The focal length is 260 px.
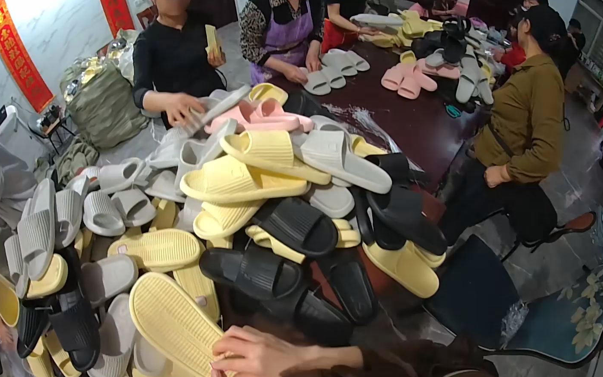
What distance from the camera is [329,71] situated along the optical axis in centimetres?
128.8

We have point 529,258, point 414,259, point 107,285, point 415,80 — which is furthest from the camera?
point 529,258

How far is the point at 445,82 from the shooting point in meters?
1.24

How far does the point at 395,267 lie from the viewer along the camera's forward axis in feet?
2.04

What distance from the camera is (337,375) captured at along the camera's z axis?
24.7 centimetres

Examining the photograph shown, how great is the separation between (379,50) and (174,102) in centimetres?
153.9

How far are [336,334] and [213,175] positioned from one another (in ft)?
1.55

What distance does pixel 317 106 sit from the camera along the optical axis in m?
0.88

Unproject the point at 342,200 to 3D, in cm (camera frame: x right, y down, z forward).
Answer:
(9.7, 2.7, 62.4)

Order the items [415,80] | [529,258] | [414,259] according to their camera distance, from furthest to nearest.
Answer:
[529,258]
[415,80]
[414,259]

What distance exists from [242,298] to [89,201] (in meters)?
0.47

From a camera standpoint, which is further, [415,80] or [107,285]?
[415,80]

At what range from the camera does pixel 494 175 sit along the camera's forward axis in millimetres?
762

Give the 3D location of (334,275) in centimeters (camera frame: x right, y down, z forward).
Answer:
(8.5, 22.3, 64.6)

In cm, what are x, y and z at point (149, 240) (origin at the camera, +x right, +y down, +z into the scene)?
(-39.3, 12.6, 58.4)

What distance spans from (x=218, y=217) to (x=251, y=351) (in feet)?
1.02

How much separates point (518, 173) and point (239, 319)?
3.149ft

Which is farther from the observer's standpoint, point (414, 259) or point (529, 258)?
point (529, 258)

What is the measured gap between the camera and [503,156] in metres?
0.76

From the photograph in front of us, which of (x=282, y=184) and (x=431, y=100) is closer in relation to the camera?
(x=282, y=184)

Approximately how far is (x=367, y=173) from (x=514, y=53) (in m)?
1.80

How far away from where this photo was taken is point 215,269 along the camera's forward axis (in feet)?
2.04

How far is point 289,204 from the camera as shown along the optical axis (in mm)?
538
